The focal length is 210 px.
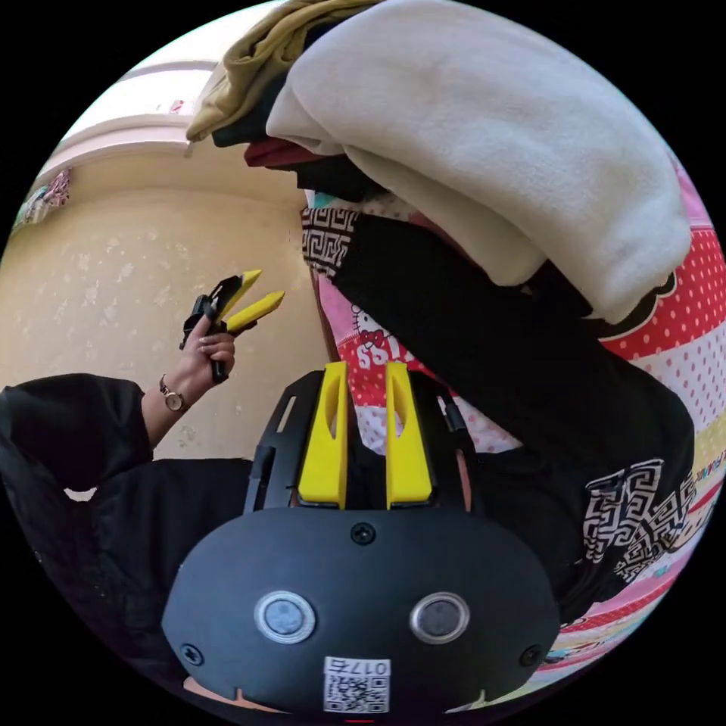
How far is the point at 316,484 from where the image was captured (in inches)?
2.37

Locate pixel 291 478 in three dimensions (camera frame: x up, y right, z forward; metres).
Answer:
(-0.038, -0.023, 0.061)

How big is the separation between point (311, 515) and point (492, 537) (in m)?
0.049

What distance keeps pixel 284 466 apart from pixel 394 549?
0.045 m

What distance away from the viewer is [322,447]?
0.072 m

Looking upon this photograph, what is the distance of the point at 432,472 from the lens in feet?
0.207

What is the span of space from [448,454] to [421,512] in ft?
0.090

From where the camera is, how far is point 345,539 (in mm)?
41

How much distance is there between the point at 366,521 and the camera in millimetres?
45

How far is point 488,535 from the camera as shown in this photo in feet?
0.127

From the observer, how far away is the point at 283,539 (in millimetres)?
40

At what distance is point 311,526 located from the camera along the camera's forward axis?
0.044 m

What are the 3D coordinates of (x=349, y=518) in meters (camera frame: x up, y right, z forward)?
(-0.040, -0.004, 0.046)

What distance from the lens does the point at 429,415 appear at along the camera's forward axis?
3.31 inches

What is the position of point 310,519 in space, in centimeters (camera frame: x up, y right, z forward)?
(-4.1, -1.4, 4.5)
